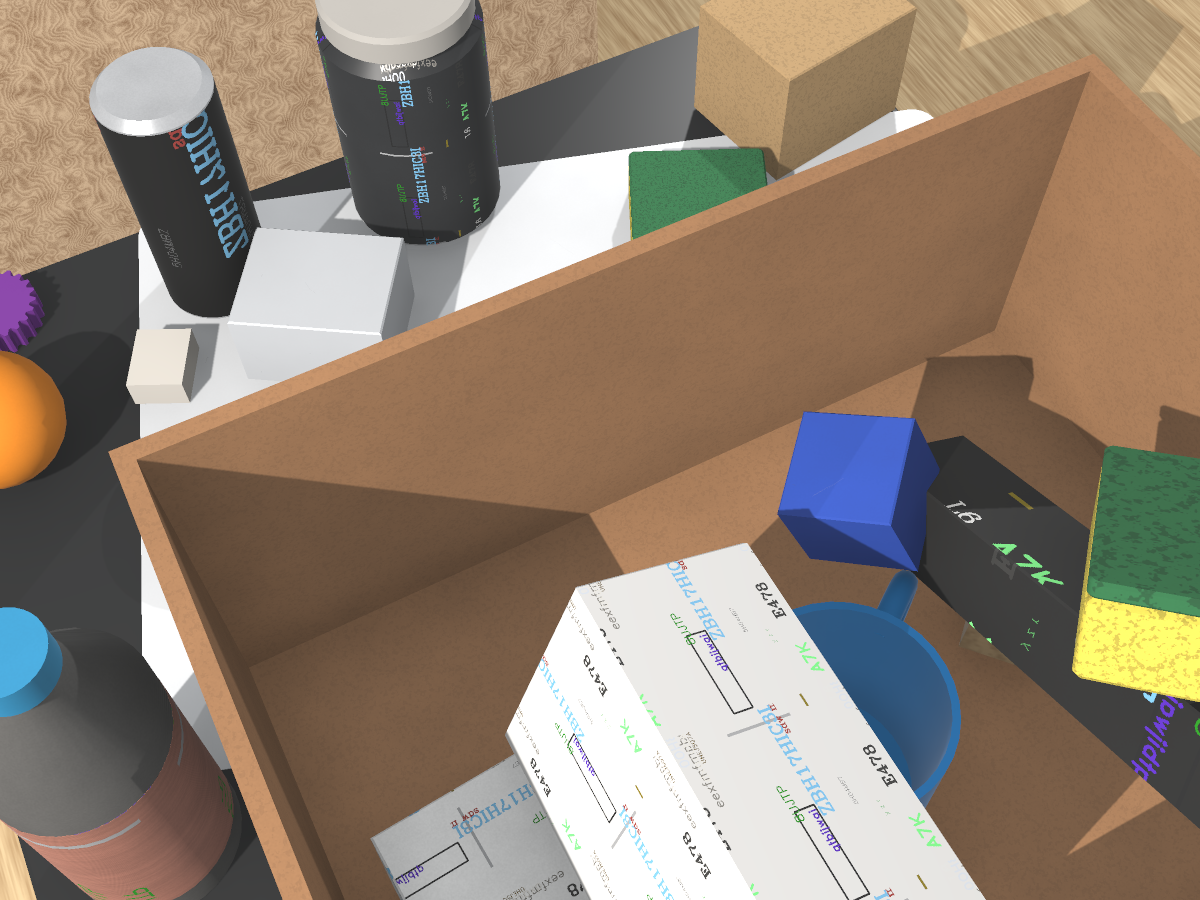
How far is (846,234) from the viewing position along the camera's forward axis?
1.845ft

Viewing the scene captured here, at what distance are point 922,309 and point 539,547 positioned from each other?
20.4cm

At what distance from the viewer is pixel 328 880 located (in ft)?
1.640

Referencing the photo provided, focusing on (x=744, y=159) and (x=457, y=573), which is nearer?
(x=457, y=573)

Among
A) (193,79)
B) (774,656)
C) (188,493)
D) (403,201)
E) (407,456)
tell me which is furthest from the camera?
(403,201)

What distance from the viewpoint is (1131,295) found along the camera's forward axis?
587 mm

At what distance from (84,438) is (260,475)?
0.211 m

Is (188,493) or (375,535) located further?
(375,535)

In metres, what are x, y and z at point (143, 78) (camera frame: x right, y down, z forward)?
(-0.196, -0.159, 0.609)

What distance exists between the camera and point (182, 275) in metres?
0.677

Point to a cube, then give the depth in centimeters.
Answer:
(859,489), 51.4 centimeters

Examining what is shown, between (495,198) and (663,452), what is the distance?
0.187 m

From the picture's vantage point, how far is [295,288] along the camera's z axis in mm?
660

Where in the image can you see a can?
(179, 172)

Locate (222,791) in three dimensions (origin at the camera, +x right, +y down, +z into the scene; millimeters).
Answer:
(-145, 131, 544)

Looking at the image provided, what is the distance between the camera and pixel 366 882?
1.820 feet

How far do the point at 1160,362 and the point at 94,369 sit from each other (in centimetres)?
49.0

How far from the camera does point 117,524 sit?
646 mm

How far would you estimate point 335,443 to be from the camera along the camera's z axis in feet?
1.668
